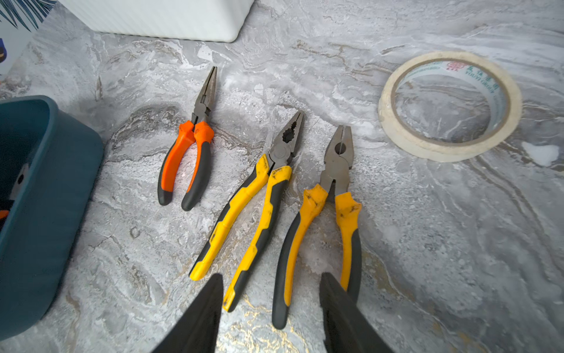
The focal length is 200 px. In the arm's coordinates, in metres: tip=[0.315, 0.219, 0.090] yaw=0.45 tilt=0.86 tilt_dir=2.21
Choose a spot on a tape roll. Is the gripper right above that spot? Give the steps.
Tape roll: at (463, 65)
Where the gripper would land: (292, 274)
Offset right in the image ≈ 0.162 m
Offset up in the image ≈ 0.166 m
Image right, in the arm's axes = (cos(yaw), sin(yaw)) = (cos(0.45), sin(0.45)) = (0.900, 0.435)
Image up, in the arm's axes = (-sin(yaw), cos(yaw)) = (-0.435, 0.900)
Move = offset right * image right + offset up * image up = 0.162 * (0.900, 0.435) + 0.166 * (-0.435, 0.900) = (0.074, 0.220) m
New position = tip + move = (0.315, 0.219) + (0.074, 0.220) = (0.389, 0.439) m
Distance to move = sqrt(0.074^2 + 0.220^2) = 0.232 m
Lined up (within 0.02 m)? 0.232 >= 0.02, so no
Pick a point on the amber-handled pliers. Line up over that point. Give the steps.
Amber-handled pliers: at (194, 131)
Where the gripper would land: (292, 274)
Offset right in the image ≈ -0.101 m
Offset up in the image ≈ 0.129 m
Image right, in the arm's axes = (cos(yaw), sin(yaw)) = (cos(0.45), sin(0.45)) = (0.900, 0.435)
Image up, in the arm's axes = (-sin(yaw), cos(yaw)) = (-0.435, 0.900)
Move = offset right * image right + offset up * image up = -0.101 * (0.900, 0.435) + 0.129 * (-0.435, 0.900) = (-0.147, 0.072) m
New position = tip + move = (0.315, 0.219) + (-0.147, 0.072) = (0.168, 0.291) m
Distance to move = sqrt((-0.147)^2 + 0.072^2) = 0.164 m
Lined up before the move (within 0.02 m)? 0.164 >= 0.02, so no
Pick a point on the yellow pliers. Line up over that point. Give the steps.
Yellow pliers: at (273, 171)
Where the gripper would land: (292, 274)
Offset right in the image ≈ -0.015 m
Offset up in the image ≈ 0.082 m
Image right, in the arm's axes = (cos(yaw), sin(yaw)) = (cos(0.45), sin(0.45)) = (0.900, 0.435)
Image up, in the arm's axes = (-sin(yaw), cos(yaw)) = (-0.435, 0.900)
Move = offset right * image right + offset up * image up = -0.015 * (0.900, 0.435) + 0.082 * (-0.435, 0.900) = (-0.049, 0.067) m
New position = tip + move = (0.315, 0.219) + (-0.049, 0.067) = (0.266, 0.286) m
Distance to move = sqrt((-0.049)^2 + 0.067^2) = 0.083 m
Lined up before the move (within 0.02 m)? 0.083 >= 0.02, so no
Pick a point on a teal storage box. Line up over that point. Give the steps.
Teal storage box: at (45, 141)
Where the gripper would land: (292, 274)
Offset right in the image ≈ -0.232 m
Offset up in the image ≈ 0.108 m
Image right, in the arm's axes = (cos(yaw), sin(yaw)) = (cos(0.45), sin(0.45)) = (0.900, 0.435)
Image up, in the arm's axes = (-sin(yaw), cos(yaw)) = (-0.435, 0.900)
Move = offset right * image right + offset up * image up = -0.232 * (0.900, 0.435) + 0.108 * (-0.435, 0.900) = (-0.256, -0.004) m
New position = tip + move = (0.315, 0.219) + (-0.256, -0.004) = (0.059, 0.215) m
Distance to move = sqrt((-0.256)^2 + (-0.004)^2) = 0.256 m
Lined up before the move (within 0.02 m)? 0.256 >= 0.02, so no
